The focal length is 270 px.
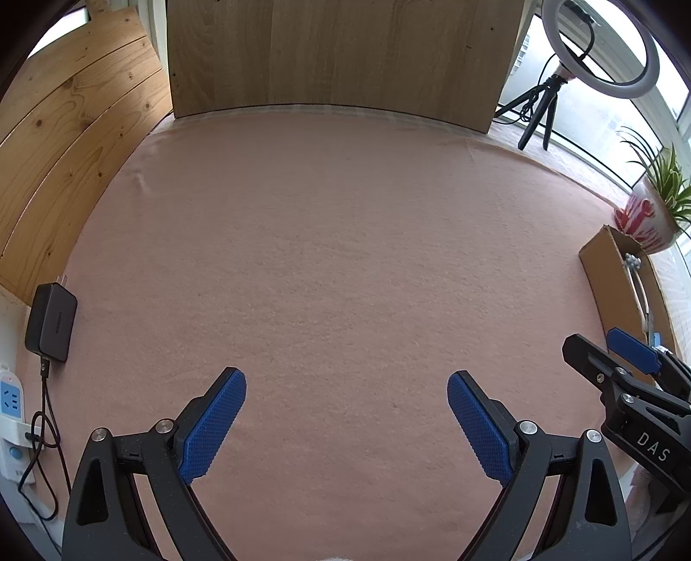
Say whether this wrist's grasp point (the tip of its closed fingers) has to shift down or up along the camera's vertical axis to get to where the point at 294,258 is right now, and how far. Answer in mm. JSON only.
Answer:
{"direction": "up", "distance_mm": 63}

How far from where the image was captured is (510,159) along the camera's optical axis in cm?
33.2

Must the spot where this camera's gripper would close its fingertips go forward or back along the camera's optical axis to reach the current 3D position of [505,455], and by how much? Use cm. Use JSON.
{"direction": "back", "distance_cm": 7.4}

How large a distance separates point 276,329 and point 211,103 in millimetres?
391

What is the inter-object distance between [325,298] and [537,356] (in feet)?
0.630

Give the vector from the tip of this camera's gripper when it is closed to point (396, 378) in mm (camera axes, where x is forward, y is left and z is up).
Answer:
(39, -34, -22)

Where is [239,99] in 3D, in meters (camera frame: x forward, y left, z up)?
(0.307, 0.169, 0.306)

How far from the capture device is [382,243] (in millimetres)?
218

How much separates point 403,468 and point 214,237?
0.751ft

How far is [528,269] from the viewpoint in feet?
0.753

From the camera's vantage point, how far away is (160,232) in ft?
0.657

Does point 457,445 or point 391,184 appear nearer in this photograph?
point 457,445

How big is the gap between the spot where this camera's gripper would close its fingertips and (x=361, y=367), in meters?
0.044

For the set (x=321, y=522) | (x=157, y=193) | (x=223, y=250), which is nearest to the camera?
(x=321, y=522)

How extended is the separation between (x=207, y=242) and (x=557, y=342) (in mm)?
335

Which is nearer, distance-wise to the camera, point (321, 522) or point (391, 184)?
point (321, 522)

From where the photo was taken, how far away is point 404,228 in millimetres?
229

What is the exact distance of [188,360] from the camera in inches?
6.19

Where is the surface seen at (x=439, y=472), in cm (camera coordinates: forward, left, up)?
(14.2, -6.2, -12.0)

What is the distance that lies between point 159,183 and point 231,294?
189mm

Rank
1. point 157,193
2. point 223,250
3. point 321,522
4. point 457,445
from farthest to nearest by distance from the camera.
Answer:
point 157,193 → point 223,250 → point 457,445 → point 321,522

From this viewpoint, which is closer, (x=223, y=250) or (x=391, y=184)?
(x=223, y=250)

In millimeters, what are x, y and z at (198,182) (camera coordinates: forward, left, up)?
(233, 158, 119)

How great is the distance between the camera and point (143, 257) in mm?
187

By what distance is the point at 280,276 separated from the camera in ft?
0.635

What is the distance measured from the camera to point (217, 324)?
172mm

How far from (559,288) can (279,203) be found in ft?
1.006
